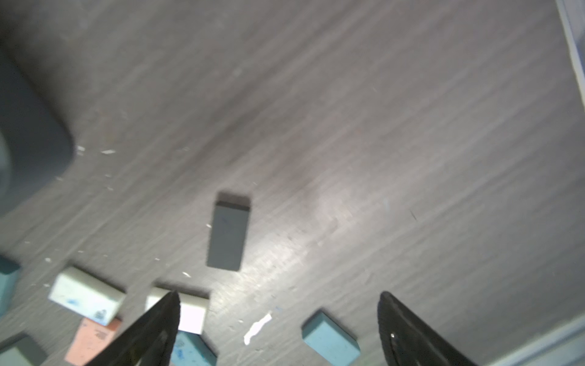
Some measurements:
Moving forward 80 millimetres along where it's aimed, does the hand stay short of the dark eraser? Write 1 for yes and 0 for no. 0
What left-right shift would put the TCP in line with the dark eraser? Roughly is fine. Spell it out. left forty millimetres
